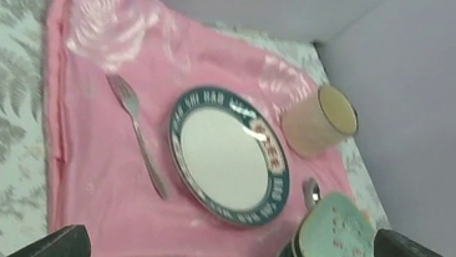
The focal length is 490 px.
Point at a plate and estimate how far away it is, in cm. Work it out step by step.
Location: (228, 155)
Opposite edges: (187, 93), (270, 218)
Span in the image = sqrt((270 - 187)**2 + (218 - 93)**2) = 150 px
Physical span ~ 19.5 cm
Distance = focal length * physical span / span in the image = 490 * 19.5 / 150 = 63.7 cm
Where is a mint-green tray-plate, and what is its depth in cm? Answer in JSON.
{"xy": [334, 242], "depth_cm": 59.1}
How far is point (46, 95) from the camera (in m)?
0.51
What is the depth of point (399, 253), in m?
0.13
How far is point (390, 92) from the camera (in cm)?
90.4
